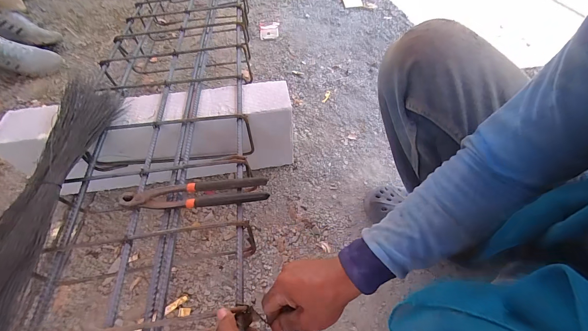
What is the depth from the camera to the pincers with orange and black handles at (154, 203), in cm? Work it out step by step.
Opposite edges: (118, 199), (265, 184)
Real span parallel to the image plane ≈ 23.2 cm
Span in pixels = sqrt((265 - 118)^2 + (199 - 184)^2) = 148 px
Focal length ≈ 280 px
Depth = focal length * real span / span in pixels = 280 * 23.2 / 148 = 43.9 cm
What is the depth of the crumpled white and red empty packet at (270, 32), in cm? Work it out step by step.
Opposite edges: (259, 31), (278, 31)
Real span parallel to the image plane ≈ 8.1 cm
Span in pixels = 278 - 259 = 19 px
Depth = focal length * real span / span in pixels = 280 * 8.1 / 19 = 119.4 cm
